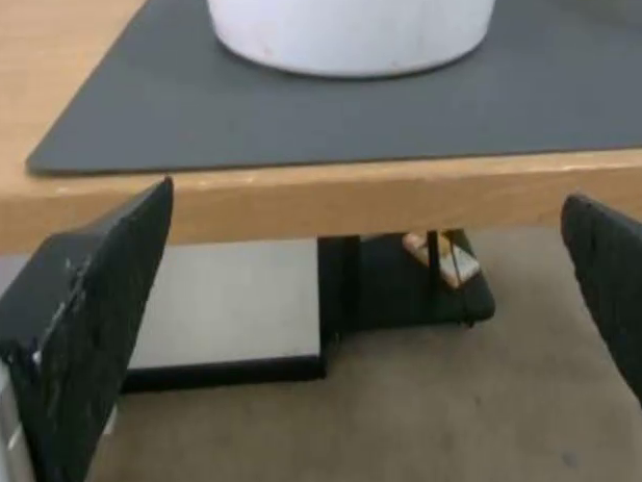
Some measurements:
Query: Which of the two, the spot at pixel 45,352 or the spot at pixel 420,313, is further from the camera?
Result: spot at pixel 420,313
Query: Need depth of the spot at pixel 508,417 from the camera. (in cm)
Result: 111.6
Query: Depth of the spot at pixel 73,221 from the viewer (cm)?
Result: 25.1
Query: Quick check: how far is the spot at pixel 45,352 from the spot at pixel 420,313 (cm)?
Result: 121.4
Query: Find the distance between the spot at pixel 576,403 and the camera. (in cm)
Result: 113.8
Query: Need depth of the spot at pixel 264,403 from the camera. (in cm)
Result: 116.2
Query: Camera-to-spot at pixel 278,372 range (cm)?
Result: 119.0
